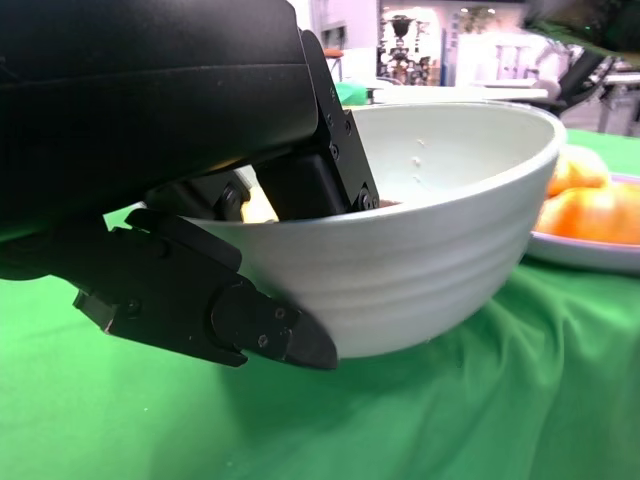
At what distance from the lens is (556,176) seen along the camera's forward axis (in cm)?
28.6

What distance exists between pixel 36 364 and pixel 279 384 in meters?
0.127

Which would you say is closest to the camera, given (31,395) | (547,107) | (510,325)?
(31,395)

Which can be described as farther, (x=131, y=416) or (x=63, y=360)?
(x=63, y=360)

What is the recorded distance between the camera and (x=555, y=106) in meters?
1.649

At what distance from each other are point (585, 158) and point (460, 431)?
9.38 inches

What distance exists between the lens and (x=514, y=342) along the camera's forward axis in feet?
0.669

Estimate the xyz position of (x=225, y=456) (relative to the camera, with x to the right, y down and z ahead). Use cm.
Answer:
(-3.8, 8.0, 14.4)

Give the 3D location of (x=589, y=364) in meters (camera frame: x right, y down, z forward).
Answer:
(0.141, 0.066, 0.208)

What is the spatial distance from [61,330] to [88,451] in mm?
102

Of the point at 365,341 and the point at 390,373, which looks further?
the point at 390,373

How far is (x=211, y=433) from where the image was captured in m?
0.154

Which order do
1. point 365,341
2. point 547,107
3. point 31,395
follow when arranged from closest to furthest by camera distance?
1. point 365,341
2. point 31,395
3. point 547,107

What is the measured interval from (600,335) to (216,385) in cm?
20.6

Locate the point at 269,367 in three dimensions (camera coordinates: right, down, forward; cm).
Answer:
(-2.8, 6.0, 18.6)

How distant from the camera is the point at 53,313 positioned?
0.238 metres

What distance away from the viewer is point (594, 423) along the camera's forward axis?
19.5 cm

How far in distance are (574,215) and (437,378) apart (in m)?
0.163

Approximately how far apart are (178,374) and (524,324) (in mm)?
182

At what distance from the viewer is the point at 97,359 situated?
0.197 meters

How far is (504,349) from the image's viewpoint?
0.200 metres

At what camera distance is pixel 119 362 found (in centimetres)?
19.5
